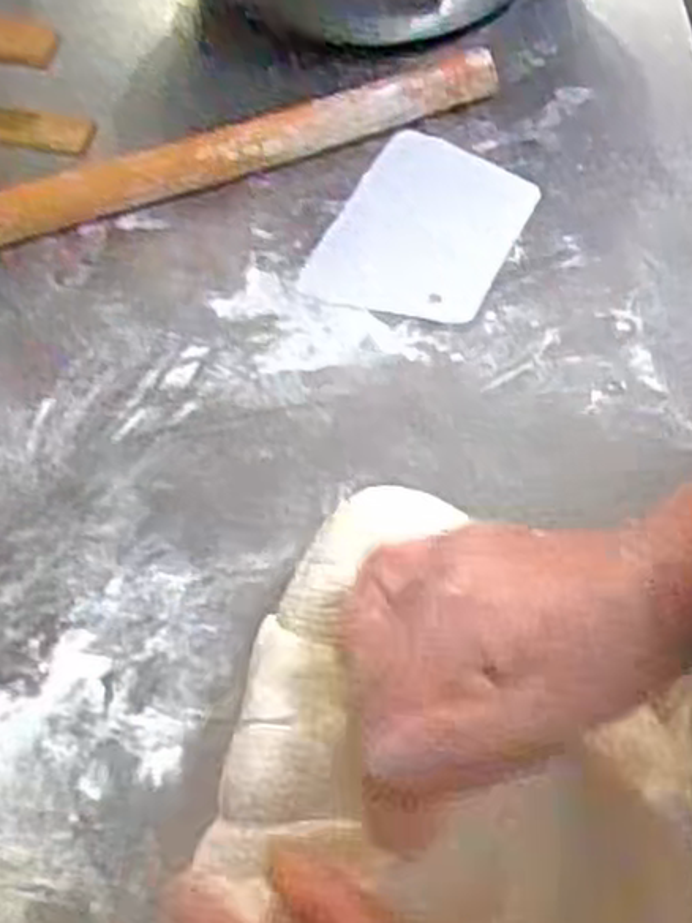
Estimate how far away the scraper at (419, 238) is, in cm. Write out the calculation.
Edge pixels: (449, 141), (356, 309)
Actual span ≈ 10.2 cm
Span in the image = √((449 - 356)² + (309 - 141)²) = 192 px
Focal length ≈ 1180 px
Distance = focal length · actual span / span in the image = 1180 · 10.2 / 192 = 62.7 cm
